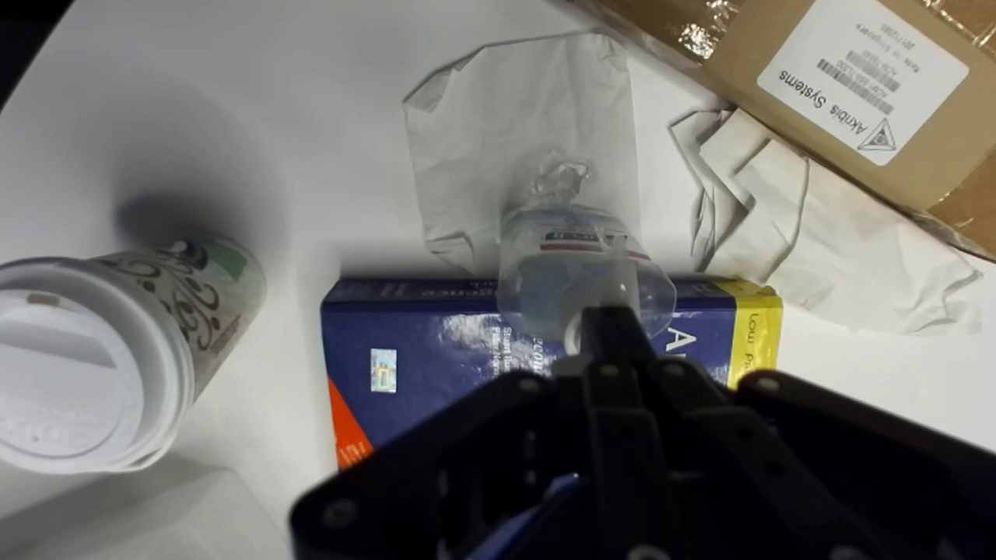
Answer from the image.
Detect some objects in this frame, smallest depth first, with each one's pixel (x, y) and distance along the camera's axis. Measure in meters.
1. white paper coffee cup: [104, 359], 0.205 m
2. brown cardboard box: [910, 118], 0.256 m
3. crumpled white paper: [769, 214], 0.295 m
4. blue book: [398, 353], 0.296 m
5. crumpled white paper: [481, 129], 0.301 m

